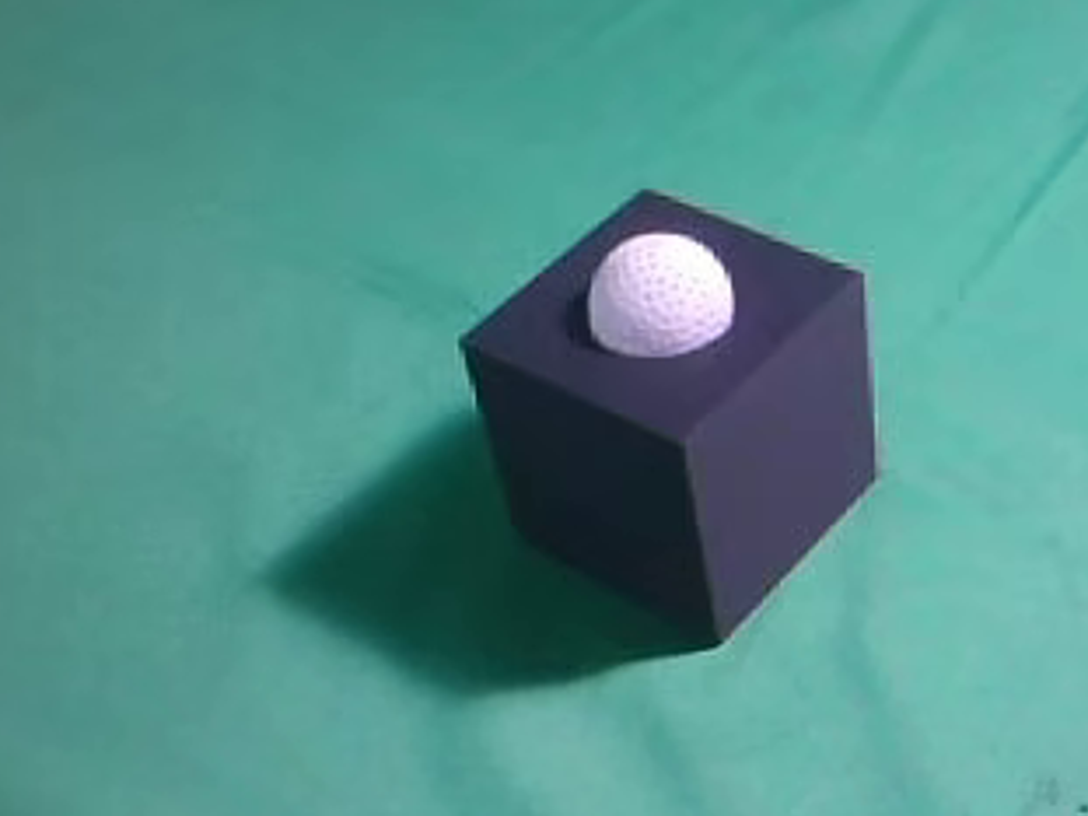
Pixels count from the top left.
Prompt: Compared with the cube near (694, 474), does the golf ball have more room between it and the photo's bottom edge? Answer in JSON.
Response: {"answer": "yes"}

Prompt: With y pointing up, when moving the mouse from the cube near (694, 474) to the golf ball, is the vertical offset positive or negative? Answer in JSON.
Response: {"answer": "positive"}

